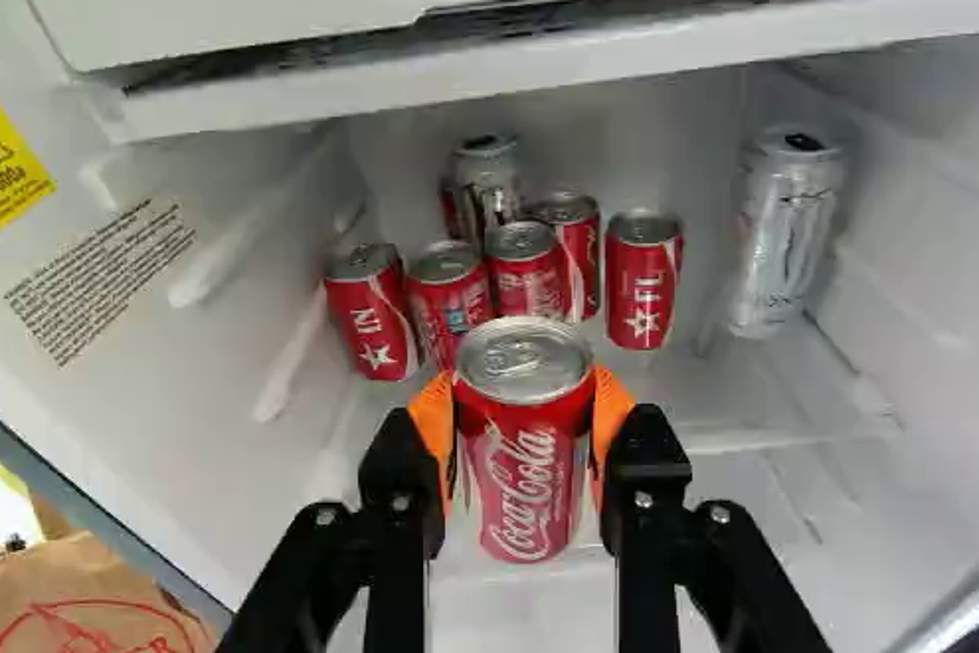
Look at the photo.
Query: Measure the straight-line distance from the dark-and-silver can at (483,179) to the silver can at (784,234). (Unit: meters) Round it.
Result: Close to 0.22 m.
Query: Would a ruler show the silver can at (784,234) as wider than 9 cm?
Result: no
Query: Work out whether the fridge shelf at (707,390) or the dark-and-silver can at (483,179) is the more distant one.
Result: The fridge shelf is more distant.
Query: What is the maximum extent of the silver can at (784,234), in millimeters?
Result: Estimated 154 mm.
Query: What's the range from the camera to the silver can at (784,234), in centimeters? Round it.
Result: 32 cm or so.
